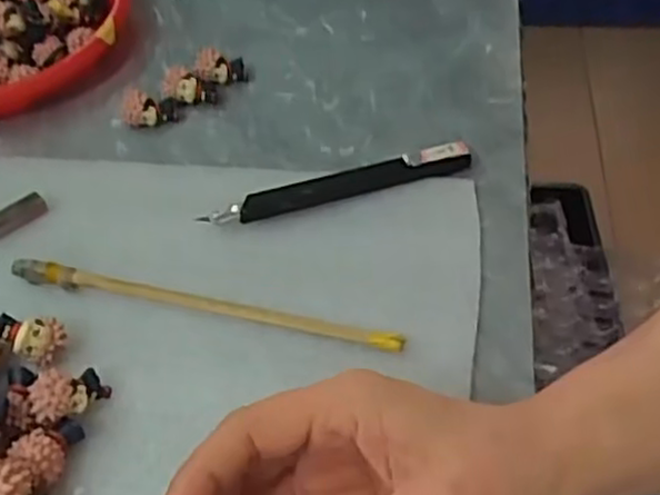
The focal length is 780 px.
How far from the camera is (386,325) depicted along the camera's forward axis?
1.117 ft

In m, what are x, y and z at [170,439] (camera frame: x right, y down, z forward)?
(-0.064, 0.077, 0.310)

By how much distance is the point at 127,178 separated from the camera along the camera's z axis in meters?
0.402

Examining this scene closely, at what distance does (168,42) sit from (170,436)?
39.2 centimetres

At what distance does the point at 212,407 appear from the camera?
320 millimetres

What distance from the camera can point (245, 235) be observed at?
0.371m

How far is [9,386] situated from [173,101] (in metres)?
0.199

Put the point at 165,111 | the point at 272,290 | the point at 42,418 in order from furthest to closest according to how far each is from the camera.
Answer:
1. the point at 165,111
2. the point at 272,290
3. the point at 42,418

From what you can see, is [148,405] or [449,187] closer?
[148,405]

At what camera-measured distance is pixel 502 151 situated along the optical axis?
41.7cm

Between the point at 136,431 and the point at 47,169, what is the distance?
0.169 m

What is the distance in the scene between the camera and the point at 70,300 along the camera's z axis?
353 millimetres

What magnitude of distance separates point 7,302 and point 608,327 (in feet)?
3.207

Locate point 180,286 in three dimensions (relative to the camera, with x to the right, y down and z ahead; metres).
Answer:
(-0.068, 0.018, 0.352)

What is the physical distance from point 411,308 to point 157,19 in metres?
0.368

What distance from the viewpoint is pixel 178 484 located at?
0.747ft

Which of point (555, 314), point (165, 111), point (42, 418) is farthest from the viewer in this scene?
point (555, 314)

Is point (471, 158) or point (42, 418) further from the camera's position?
point (471, 158)

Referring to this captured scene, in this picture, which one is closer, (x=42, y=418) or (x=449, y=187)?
(x=42, y=418)

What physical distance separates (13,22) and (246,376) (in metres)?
0.275

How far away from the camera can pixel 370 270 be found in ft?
1.188

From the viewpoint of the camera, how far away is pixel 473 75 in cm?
47.8

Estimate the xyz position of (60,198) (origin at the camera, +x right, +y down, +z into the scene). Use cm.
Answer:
(-13.8, -2.5, 39.3)
